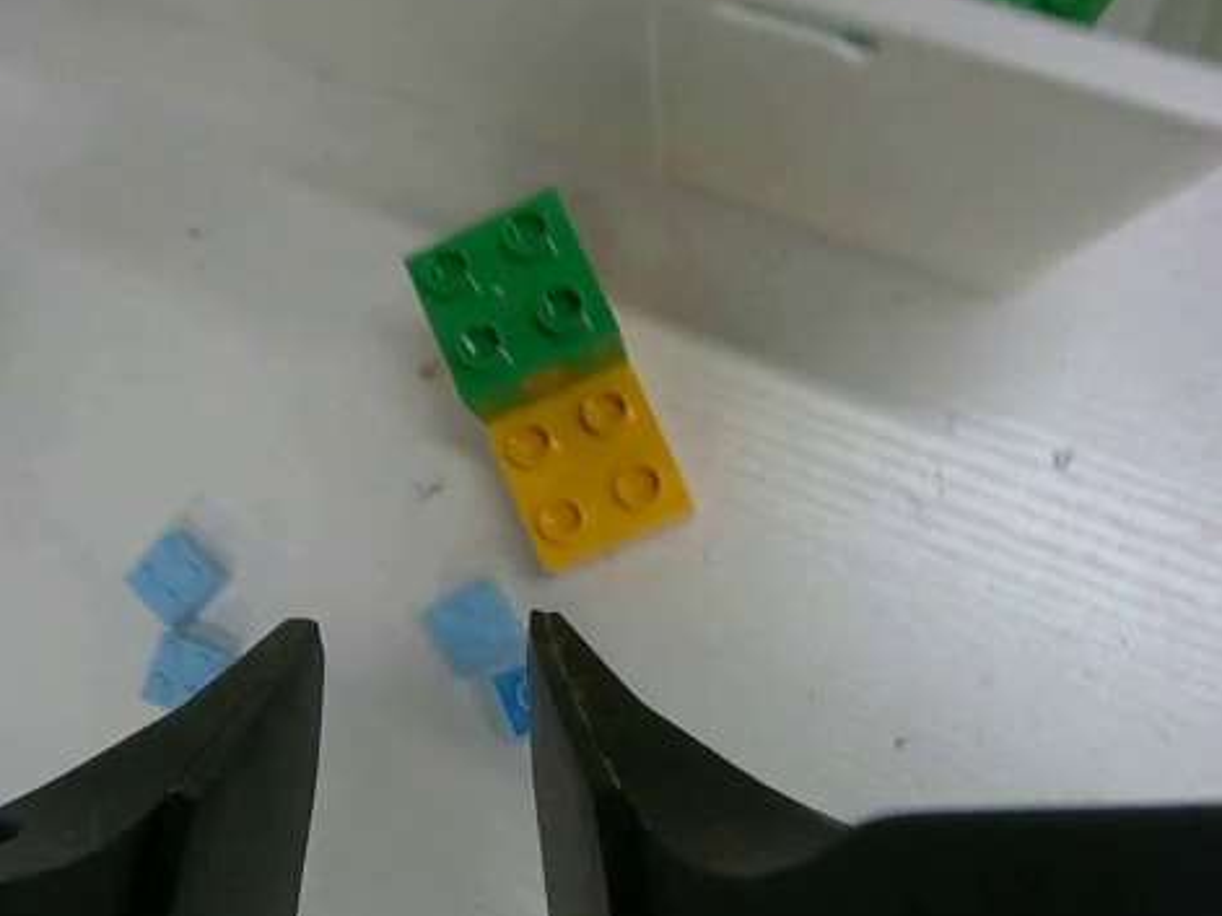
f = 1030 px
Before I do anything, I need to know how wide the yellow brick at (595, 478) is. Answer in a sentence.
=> A grasp on the yellow brick at (595, 478) requires a jaw opening of about 3.0 cm.
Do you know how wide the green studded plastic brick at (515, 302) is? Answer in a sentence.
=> From the image, the width of the green studded plastic brick at (515, 302) is estimated at 3.0 cm.
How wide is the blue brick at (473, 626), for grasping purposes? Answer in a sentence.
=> The width across the blue brick at (473, 626) works out to 1.8 cm.
